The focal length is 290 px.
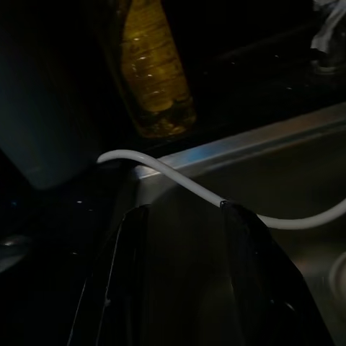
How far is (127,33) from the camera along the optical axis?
31.5cm

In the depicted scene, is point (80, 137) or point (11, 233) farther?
point (80, 137)

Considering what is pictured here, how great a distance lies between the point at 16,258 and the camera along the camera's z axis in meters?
0.215

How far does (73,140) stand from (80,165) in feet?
0.100

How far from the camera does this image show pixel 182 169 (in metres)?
0.330

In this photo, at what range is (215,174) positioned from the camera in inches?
12.89

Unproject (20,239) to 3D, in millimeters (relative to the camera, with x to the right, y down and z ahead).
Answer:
(-126, 55, 235)

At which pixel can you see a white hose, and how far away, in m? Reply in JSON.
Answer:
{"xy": [170, 171], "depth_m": 0.319}

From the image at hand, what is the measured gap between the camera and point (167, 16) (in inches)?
11.75

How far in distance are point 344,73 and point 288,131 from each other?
0.289ft

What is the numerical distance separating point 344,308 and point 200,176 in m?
0.223

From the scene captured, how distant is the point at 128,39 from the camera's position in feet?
1.044

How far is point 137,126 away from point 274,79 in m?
0.179

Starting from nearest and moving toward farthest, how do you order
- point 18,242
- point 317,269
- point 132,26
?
point 18,242 < point 132,26 < point 317,269

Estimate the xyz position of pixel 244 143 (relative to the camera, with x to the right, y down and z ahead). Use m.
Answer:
(0.078, -0.032, 0.322)

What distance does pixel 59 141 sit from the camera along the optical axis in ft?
1.041

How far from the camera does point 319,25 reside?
0.306 metres
